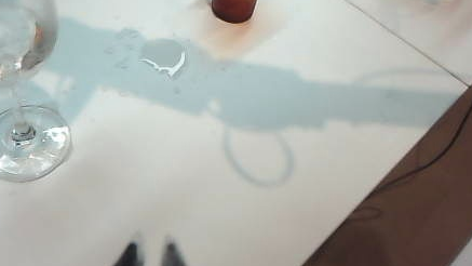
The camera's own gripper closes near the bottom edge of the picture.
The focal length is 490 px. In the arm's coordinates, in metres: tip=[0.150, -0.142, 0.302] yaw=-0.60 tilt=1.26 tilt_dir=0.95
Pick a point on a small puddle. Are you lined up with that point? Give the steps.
Small puddle: pixel (163, 55)
Where the gripper would land if lowered straight down: below the picture
Error right in the picture ≈ -0.013 m
Error up in the picture ≈ 0.315 m
Picture right, in the arm's axes = (cos(yaw), sin(yaw)) = (cos(-0.60), sin(-0.60)) = (0.825, -0.565)
Picture up, in the arm's axes = (-sin(yaw), cos(yaw)) = (0.565, 0.825)
Move = error right · picture right + error up · picture up = -0.013 · (0.825, -0.565) + 0.315 · (0.565, 0.825) = (0.167, 0.267) m
Goal = tip + move = (0.150, -0.142) + (0.167, 0.267) = (0.317, 0.125) m
Length of the move = √(0.167² + 0.267²) = 0.315 m
Lined up (within 0.02 m)? 0.315 ≥ 0.02, so no
